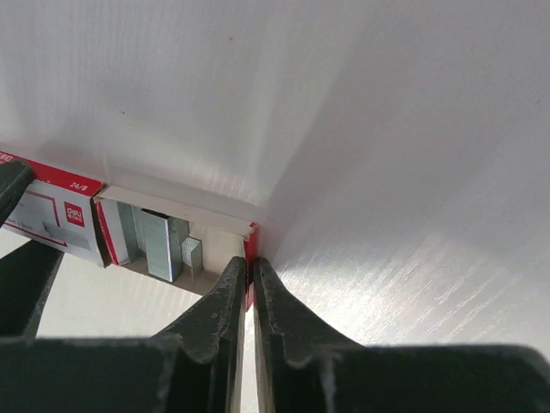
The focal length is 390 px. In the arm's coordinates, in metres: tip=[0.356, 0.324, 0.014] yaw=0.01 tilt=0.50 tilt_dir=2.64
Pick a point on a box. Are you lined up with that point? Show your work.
Box: at (50, 217)
Where the gripper would land: (250, 260)
Offset right in the picture ≈ -0.087 m
Offset up in the picture ≈ 0.003 m
Picture right, in the arm's axes = (cos(yaw), sin(yaw)) = (cos(0.01), sin(0.01)) = (1.000, 0.010)
Picture up, in the arm's axes = (-sin(yaw), cos(yaw)) = (-0.010, 1.000)
Move = offset right * picture right + offset up * picture up = -0.087 * (1.000, 0.010) + 0.003 * (-0.010, 1.000) = (-0.087, 0.002) m
New position = tip + move = (0.356, 0.324) + (-0.087, 0.002) = (0.269, 0.326) m
Length of the move = sqrt((-0.087)^2 + 0.002^2) = 0.087 m
Lined up (within 0.02 m)? 0.087 >= 0.02, so no
